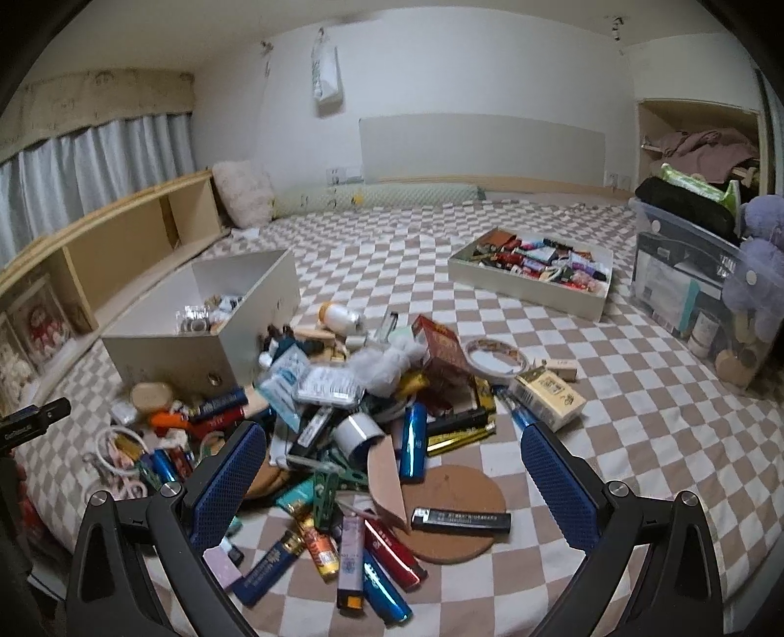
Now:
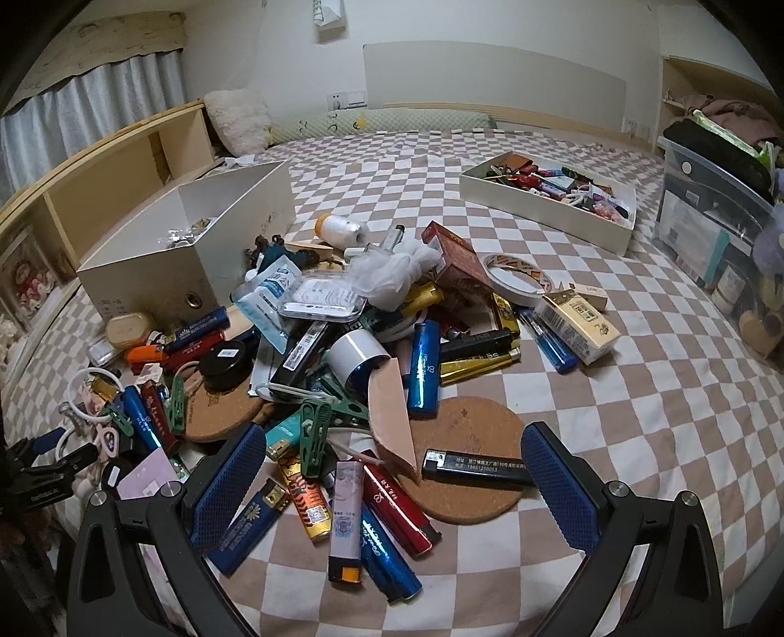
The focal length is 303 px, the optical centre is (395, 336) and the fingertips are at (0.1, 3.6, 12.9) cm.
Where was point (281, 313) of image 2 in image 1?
[295, 398]
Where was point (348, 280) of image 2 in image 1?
[349, 371]
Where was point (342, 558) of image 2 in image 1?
[348, 589]
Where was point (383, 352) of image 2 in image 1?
[380, 432]
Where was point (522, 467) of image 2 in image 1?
[493, 518]
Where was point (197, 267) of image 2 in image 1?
[219, 353]
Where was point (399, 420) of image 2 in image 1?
[392, 485]
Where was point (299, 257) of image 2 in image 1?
[306, 346]
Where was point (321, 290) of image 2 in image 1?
[327, 379]
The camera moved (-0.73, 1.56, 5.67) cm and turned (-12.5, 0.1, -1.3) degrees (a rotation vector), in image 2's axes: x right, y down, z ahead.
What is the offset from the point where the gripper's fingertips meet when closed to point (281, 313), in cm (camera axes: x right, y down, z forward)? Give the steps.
Same point in image 1: (295, 398)
Lens distortion: too large to triangulate
Depth ≈ 23.8 cm
Right of the camera ≈ -9.4 cm
Down from the camera ≈ -1.9 cm
From the fingertips = (right, down, depth) - fingertips = (-9.4, -1.9, 23.8) - (0.1, 3.6, 12.9) = (-9.5, -5.5, 10.9) cm
Would closing now pinch that exact spot? no
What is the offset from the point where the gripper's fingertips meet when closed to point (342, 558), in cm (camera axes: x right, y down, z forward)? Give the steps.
Same point in image 1: (348, 589)
Lens distortion: too large to triangulate
Depth ≈ 13.7 cm
Right of the camera ≈ -3.0 cm
Down from the camera ≈ 12.7 cm
From the fingertips = (right, down, depth) - fingertips = (-3.0, 12.7, 13.7) - (0.1, 3.6, 12.9) = (-3.1, 9.1, 0.8) cm
Would closing now pinch that exact spot? no
